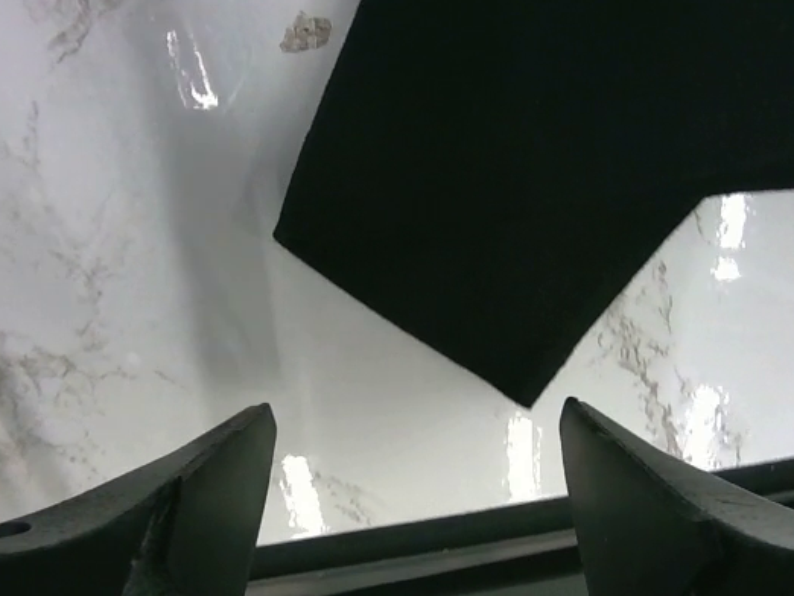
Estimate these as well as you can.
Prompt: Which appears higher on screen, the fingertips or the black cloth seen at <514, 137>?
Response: The black cloth seen at <514, 137>

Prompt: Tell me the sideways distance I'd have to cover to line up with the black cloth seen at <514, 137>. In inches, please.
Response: Right: 0.9 in

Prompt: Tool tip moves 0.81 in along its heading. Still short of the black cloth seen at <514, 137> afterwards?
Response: Yep

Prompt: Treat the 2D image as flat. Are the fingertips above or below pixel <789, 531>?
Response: Above

